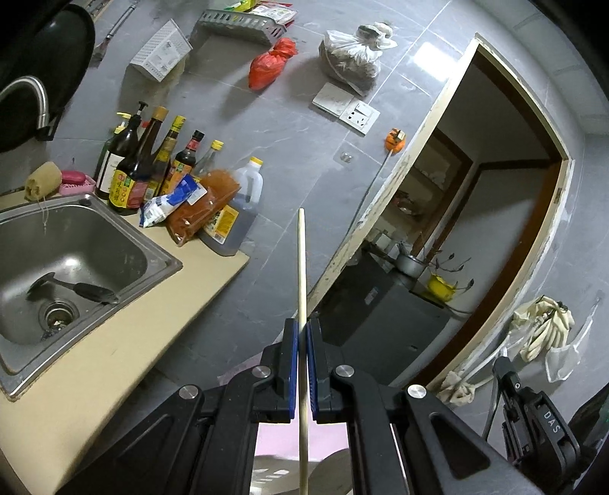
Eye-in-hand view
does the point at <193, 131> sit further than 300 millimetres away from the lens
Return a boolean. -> true
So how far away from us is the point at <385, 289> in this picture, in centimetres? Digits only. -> 107.6
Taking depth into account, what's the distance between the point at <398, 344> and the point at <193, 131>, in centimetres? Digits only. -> 132.6
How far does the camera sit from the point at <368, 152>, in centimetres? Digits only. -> 55.8
